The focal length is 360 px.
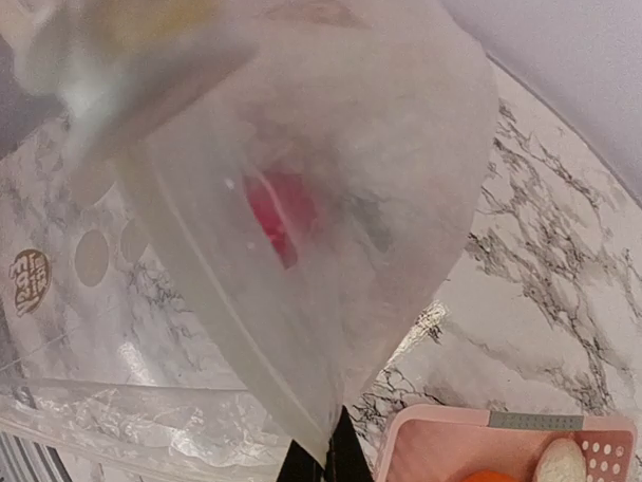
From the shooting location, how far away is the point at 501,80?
1.331ft

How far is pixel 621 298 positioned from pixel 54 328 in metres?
0.65

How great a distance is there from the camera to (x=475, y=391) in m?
0.28

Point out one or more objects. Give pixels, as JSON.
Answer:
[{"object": "bag", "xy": [332, 201]}]

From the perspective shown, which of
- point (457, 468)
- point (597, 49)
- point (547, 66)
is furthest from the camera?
point (547, 66)

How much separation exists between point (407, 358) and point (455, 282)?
0.08 m

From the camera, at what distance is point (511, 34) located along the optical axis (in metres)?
0.39

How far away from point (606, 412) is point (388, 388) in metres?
0.24

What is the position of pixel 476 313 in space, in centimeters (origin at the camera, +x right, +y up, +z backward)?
(14.1, -6.5, -30.6)

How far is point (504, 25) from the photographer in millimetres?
388

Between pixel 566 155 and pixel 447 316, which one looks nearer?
pixel 447 316

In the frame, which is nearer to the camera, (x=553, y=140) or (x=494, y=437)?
(x=494, y=437)

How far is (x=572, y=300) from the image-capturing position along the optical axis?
0.996 ft

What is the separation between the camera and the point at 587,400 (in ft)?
0.88

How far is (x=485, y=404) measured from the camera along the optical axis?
0.907 feet

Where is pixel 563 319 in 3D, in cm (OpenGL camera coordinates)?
(23.8, -7.7, -29.8)

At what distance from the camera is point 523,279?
0.32 metres

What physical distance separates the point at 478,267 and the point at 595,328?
0.15 metres
